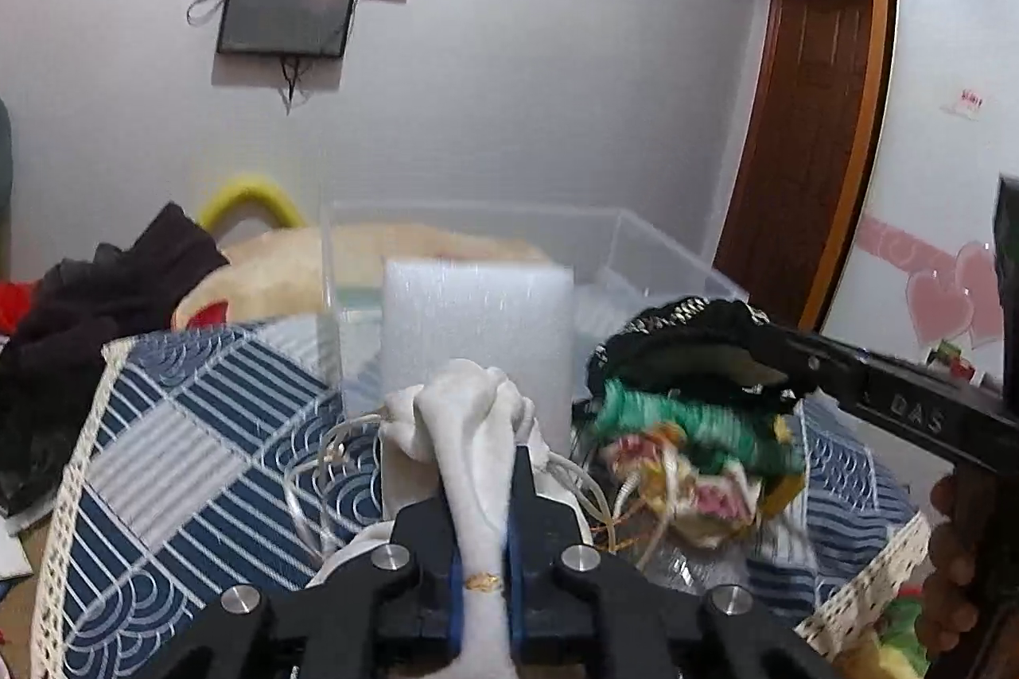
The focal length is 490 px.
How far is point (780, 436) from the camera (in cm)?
19.1
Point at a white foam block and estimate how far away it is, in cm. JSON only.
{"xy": [494, 316], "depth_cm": 18.7}
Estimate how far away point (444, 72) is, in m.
1.43
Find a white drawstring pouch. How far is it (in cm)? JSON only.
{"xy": [458, 427], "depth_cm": 11.1}
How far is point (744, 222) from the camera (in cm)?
205.0
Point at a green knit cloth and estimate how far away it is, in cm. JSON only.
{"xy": [719, 434], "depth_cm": 18.6}
